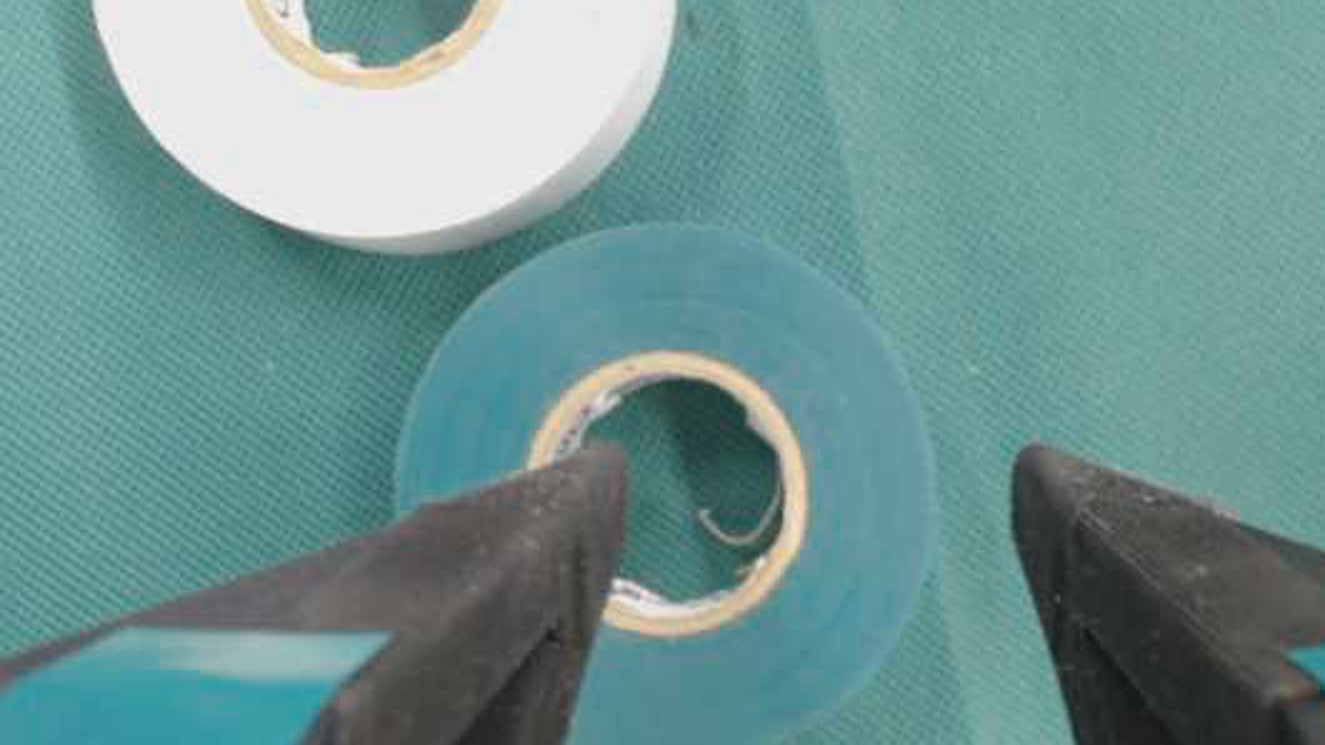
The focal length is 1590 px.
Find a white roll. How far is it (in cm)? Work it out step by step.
Position in the image: (436, 153)
Endpoints: (103, 41), (668, 41)
Span in the image = 668 - 103 = 565 px
Physical span ≈ 7.5 cm
Depth = focal length × physical span / span in the image = 1590 × 7.5 / 565 = 21.1 cm
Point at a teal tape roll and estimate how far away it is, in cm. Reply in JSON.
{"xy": [696, 681], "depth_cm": 20.7}
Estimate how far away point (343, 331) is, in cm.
22.6
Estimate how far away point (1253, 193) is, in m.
0.224
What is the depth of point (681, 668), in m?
0.207
